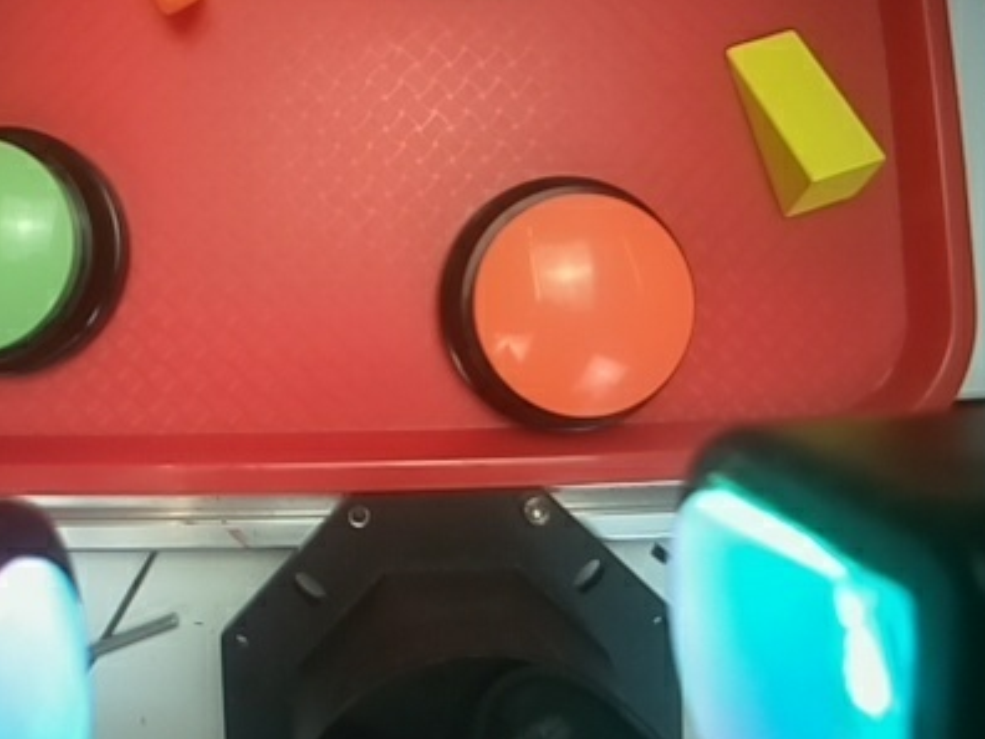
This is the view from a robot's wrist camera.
Seen from the wrist camera, is moving the red tray located at (302, 401) toward the yellow wedge block located at (802, 123) a move to the right or to the left?
=> right
Compared to the orange button, is the yellow wedge block located at (802, 123) down or up on screen?
=> up
is the yellow wedge block located at (802, 123) left or right of the orange button in this picture?
=> right
